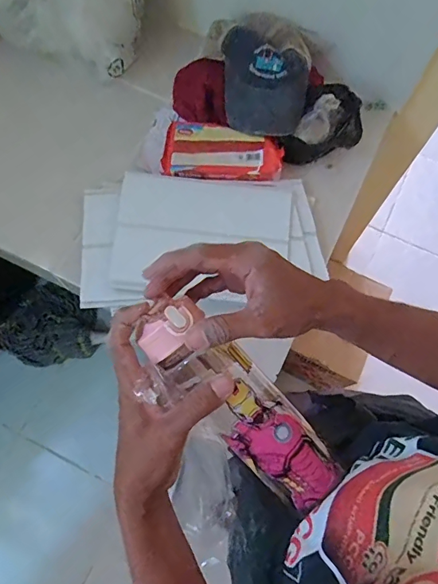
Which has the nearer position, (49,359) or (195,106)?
(195,106)

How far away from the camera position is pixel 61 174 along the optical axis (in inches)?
30.02

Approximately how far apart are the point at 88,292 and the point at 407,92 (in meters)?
0.737

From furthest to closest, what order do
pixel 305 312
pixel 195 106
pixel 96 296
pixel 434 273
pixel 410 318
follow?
pixel 434 273 > pixel 195 106 > pixel 96 296 > pixel 410 318 > pixel 305 312

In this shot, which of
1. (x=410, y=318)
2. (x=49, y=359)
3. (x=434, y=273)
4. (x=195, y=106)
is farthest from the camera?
(x=434, y=273)

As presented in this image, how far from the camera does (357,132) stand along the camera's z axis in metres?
0.764

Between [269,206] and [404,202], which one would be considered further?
[404,202]

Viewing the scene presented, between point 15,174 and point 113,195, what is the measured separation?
0.567 ft

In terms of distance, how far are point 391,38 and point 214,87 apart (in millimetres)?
353

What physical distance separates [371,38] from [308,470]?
0.811 meters

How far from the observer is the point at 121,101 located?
2.610ft

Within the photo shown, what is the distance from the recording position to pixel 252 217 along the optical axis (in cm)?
72.1

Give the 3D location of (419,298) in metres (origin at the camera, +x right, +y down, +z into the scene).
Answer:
(0.754, 0.025, 1.641)

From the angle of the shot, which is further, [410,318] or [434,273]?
[434,273]

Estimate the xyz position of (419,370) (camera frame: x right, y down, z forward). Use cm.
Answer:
(18.7, 7.3, 40.5)

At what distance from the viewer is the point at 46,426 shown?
141.7 cm

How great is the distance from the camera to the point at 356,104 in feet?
2.449

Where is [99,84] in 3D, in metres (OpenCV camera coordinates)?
(-0.215, -0.374, 0.784)

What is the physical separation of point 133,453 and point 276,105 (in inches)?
23.87

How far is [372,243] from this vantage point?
1623mm

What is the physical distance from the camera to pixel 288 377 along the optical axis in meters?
0.667

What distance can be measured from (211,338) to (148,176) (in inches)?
18.64

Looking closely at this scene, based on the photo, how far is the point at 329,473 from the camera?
393 millimetres
